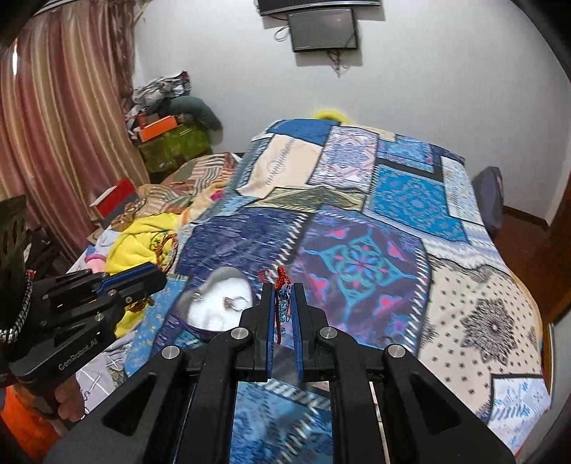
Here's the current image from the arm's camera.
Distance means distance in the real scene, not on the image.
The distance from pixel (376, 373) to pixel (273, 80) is 1580 mm.
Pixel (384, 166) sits 567 mm from the camera.
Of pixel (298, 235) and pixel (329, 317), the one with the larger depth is pixel (298, 235).
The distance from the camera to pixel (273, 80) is 1207 mm.
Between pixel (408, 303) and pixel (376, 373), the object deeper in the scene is pixel (408, 303).
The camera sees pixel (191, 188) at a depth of 970 mm.
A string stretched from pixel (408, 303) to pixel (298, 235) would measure 187 mm.
